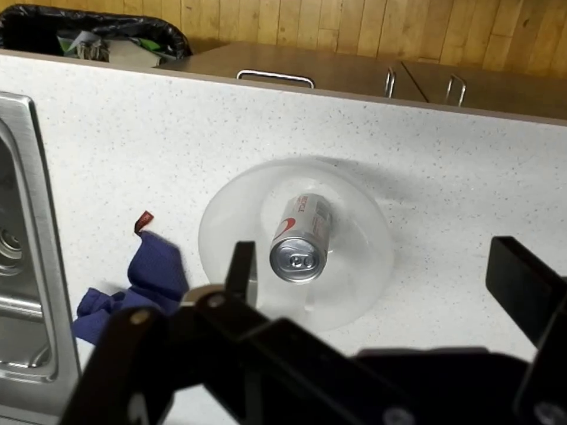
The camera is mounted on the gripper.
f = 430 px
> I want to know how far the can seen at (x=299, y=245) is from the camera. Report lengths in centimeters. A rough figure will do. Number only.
42
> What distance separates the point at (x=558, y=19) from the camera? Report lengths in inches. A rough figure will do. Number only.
50
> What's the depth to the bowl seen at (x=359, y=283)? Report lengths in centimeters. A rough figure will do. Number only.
48
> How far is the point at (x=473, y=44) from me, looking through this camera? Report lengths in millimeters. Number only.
1336
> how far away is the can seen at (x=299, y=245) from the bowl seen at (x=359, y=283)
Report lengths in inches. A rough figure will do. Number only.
4
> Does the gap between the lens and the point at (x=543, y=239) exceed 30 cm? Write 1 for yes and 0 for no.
1
